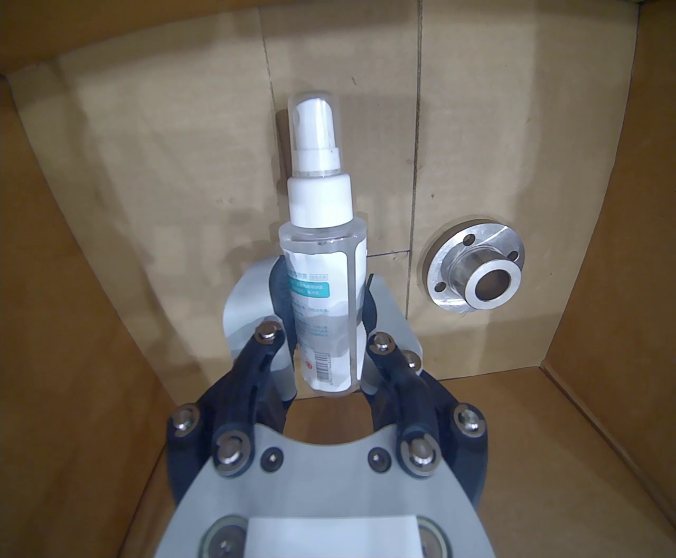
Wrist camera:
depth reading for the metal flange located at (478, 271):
0.141 m.
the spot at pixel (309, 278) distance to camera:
0.108 m.
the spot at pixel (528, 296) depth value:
0.175 m.
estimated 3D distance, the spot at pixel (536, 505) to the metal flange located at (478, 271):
0.148 m.
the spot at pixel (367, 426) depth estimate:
0.187 m.
